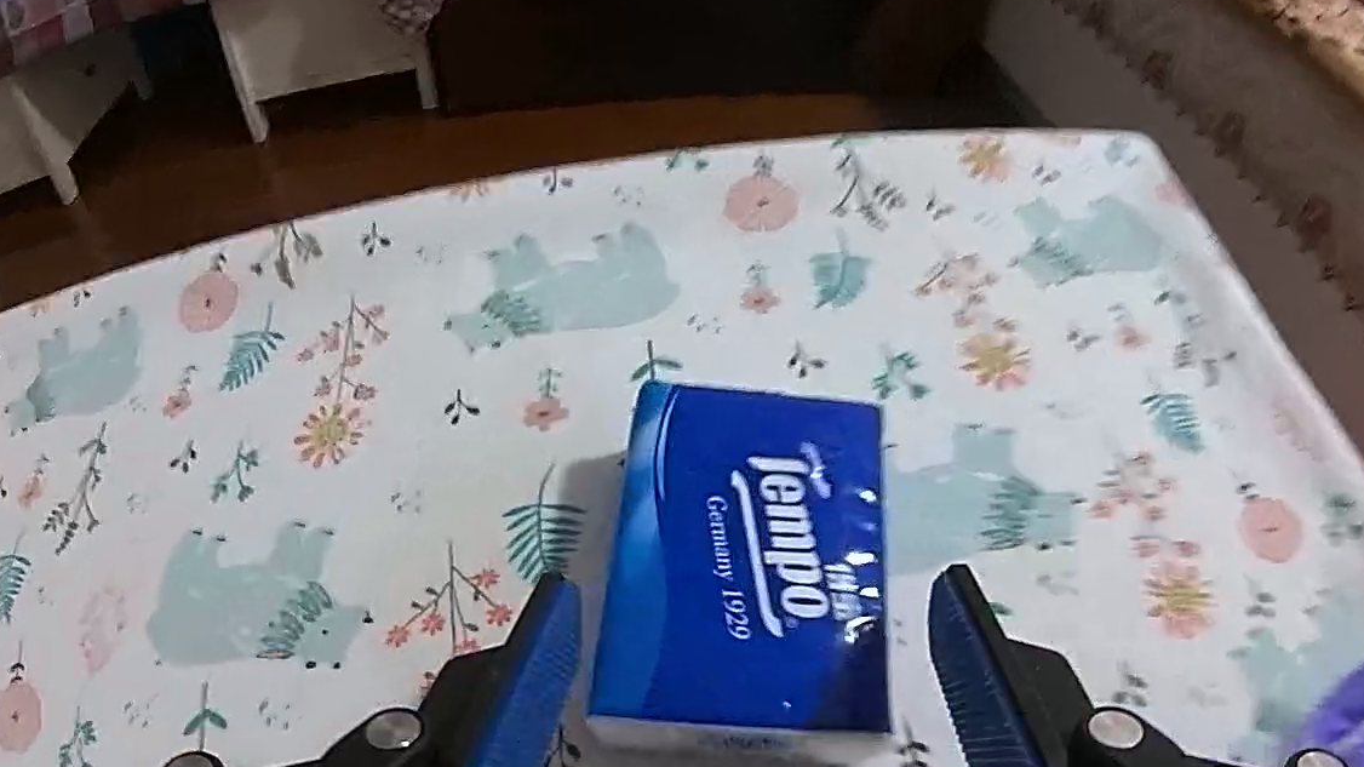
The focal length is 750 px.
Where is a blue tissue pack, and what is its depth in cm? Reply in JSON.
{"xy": [741, 630], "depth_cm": 12.4}
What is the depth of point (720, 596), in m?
0.128
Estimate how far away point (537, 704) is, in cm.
9.5
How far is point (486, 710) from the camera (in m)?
0.081
